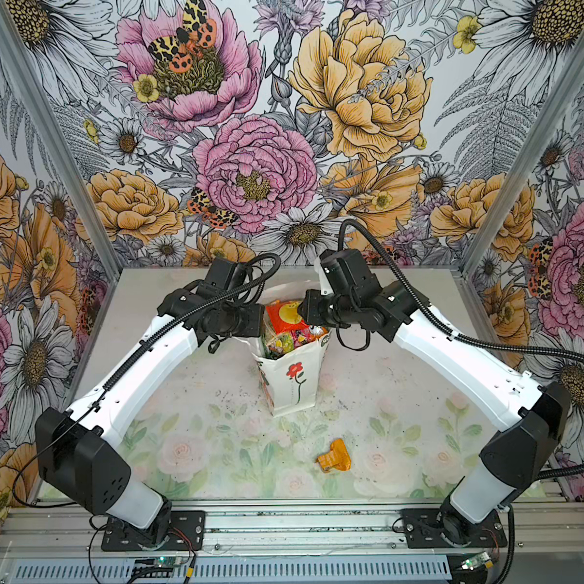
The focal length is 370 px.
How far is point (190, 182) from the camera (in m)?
1.023
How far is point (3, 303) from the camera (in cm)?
75.4
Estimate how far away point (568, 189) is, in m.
0.859
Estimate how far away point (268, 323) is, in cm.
81.3
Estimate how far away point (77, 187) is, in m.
0.990
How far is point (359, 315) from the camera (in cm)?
55.6
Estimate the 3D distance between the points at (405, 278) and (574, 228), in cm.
61.4
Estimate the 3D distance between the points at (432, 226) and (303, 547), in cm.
94.3
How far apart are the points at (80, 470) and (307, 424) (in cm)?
57.5
